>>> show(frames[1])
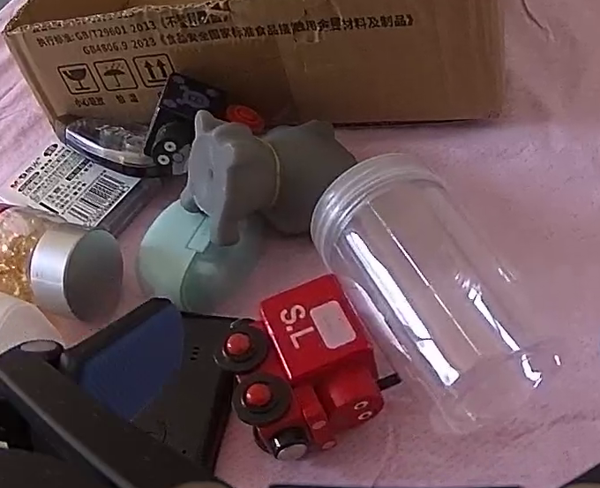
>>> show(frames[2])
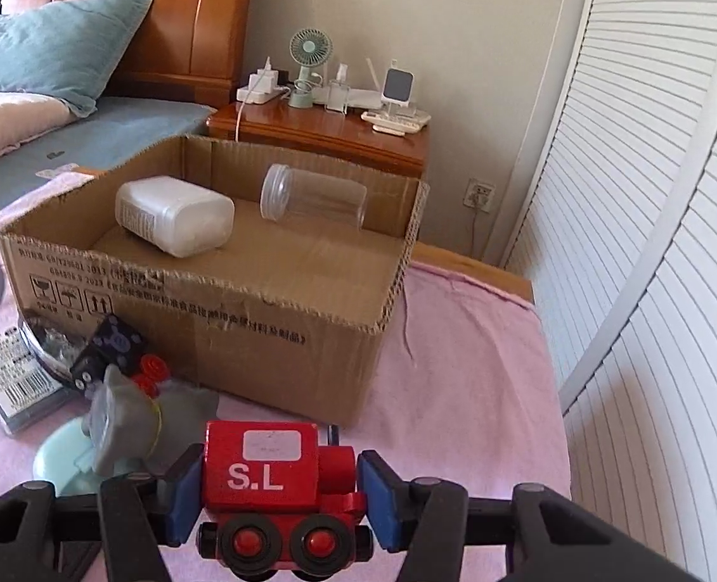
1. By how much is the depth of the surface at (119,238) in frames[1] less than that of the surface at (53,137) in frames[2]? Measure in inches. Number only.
19.7
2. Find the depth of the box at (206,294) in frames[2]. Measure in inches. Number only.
9.0
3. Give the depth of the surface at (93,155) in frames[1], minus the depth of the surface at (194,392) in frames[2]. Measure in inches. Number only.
3.4
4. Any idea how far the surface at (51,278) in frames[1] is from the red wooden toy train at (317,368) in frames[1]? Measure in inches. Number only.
4.4
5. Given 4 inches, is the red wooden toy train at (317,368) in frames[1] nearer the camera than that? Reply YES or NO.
NO.
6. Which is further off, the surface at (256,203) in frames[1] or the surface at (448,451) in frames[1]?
surface at (256,203) in frames[1]
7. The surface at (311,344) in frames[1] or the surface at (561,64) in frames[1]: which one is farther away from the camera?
surface at (561,64) in frames[1]
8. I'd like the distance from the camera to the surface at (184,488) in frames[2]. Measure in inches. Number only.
3.8
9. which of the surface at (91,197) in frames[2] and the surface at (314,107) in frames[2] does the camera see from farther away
surface at (314,107) in frames[2]
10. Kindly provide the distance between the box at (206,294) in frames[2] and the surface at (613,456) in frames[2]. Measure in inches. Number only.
20.1
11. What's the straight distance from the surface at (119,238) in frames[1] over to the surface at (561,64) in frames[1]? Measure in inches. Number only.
9.5
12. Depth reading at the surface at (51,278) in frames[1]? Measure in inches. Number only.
9.7
